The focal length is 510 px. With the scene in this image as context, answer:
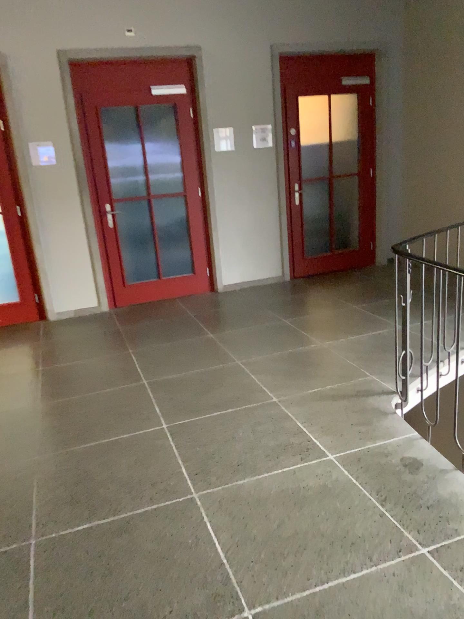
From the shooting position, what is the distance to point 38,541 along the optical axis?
81.8 inches

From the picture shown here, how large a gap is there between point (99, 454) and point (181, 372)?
3.44 ft

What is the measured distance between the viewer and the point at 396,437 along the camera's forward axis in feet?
8.53

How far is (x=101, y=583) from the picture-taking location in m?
1.85

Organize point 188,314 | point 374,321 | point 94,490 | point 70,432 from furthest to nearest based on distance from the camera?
point 188,314
point 374,321
point 70,432
point 94,490

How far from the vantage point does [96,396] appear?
3.34 metres

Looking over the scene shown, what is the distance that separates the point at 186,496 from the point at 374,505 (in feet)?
2.66

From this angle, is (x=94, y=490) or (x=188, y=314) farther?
(x=188, y=314)

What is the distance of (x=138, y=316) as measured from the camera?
195 inches

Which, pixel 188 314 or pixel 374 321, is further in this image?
pixel 188 314

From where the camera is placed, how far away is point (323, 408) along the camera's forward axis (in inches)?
116

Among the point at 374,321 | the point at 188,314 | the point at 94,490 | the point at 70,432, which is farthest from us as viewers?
the point at 188,314

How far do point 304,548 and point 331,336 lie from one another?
2.30 meters

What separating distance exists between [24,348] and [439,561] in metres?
3.59

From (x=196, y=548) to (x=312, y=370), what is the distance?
1724 millimetres

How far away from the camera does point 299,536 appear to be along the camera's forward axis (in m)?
1.99

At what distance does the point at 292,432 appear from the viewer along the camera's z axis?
2.74m

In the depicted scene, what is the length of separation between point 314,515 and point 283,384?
125 centimetres

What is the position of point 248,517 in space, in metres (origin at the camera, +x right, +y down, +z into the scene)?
(0.07, 0.88, 2.12)

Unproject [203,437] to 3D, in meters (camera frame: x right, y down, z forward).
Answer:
(-0.15, 0.72, 2.76)

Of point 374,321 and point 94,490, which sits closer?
point 94,490

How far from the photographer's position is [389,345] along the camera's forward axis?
12.5 ft

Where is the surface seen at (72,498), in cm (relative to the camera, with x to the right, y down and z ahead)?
(-72, 89, 233)
